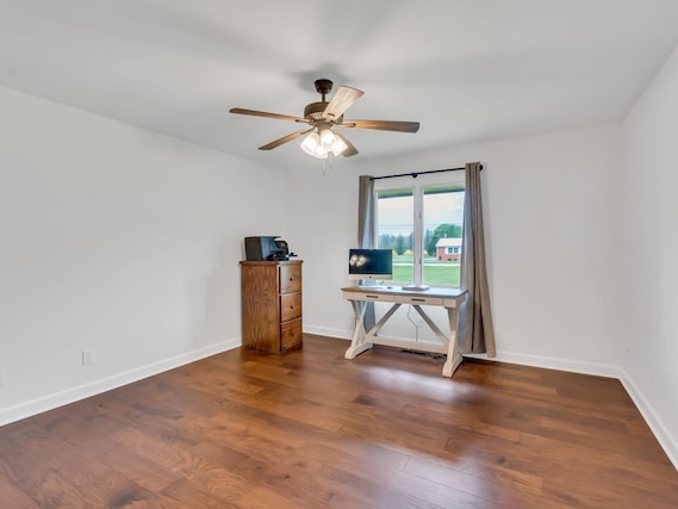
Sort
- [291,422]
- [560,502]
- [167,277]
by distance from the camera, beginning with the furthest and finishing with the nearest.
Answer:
[167,277] > [291,422] > [560,502]

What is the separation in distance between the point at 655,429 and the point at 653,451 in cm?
26

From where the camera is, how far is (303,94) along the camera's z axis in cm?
255

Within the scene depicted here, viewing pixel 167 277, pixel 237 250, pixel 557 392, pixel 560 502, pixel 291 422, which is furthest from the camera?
pixel 237 250

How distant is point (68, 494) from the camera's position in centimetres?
172

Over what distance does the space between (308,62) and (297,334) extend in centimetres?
311

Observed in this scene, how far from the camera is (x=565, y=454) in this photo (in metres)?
2.08

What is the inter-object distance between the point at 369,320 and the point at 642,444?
266 cm

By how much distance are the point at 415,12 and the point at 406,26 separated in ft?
0.36

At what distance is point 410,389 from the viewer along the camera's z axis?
3.02m

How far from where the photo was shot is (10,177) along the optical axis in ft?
7.94

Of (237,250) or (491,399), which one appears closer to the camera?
(491,399)

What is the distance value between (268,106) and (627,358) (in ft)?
12.1

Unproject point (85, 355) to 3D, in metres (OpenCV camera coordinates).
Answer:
(-2.07, 0.83, 2.82)

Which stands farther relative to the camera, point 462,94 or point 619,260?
point 619,260

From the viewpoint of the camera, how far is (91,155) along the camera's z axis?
9.41 ft

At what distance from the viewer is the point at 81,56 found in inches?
79.4

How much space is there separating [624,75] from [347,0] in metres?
1.98

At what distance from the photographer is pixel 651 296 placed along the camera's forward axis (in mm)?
2511

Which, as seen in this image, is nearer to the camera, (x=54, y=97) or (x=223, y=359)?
(x=54, y=97)

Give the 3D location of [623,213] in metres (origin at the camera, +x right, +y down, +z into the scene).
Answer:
(2.48, -0.35, 3.14)

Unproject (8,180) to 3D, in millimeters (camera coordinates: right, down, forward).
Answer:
(-2320, -518, 2415)

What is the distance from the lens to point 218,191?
407cm
